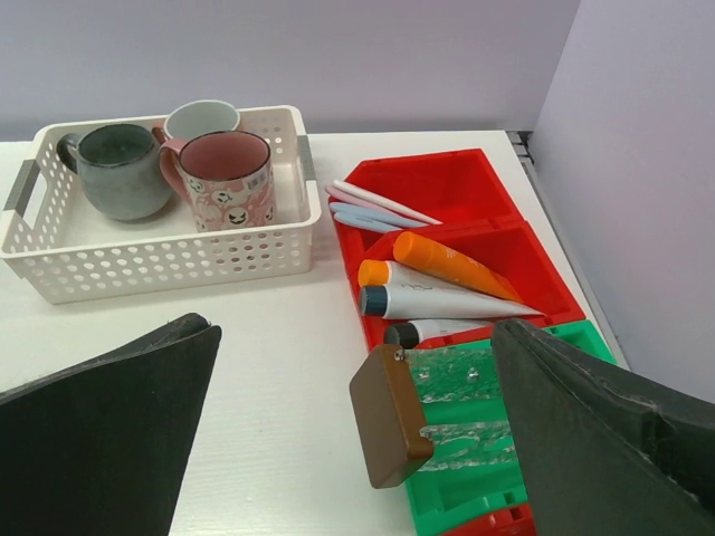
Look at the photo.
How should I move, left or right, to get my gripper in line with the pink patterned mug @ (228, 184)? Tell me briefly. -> Left!
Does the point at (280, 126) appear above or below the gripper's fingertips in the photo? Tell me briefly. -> The point at (280, 126) appears above the gripper's fingertips in the photo.
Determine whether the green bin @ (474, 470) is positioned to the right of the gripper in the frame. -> yes
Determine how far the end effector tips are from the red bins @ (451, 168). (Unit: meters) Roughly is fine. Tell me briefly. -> That's about 0.44 metres.
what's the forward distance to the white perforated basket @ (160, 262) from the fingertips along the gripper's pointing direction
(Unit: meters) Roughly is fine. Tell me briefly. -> Roughly 0.22 metres ahead of the tips.
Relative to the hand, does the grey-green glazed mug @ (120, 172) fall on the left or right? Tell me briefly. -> I'm going with left.
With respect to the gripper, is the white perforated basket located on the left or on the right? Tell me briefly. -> The white perforated basket? left.
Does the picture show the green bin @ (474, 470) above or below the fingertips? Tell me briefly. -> The green bin @ (474, 470) appears below the fingertips in the picture.
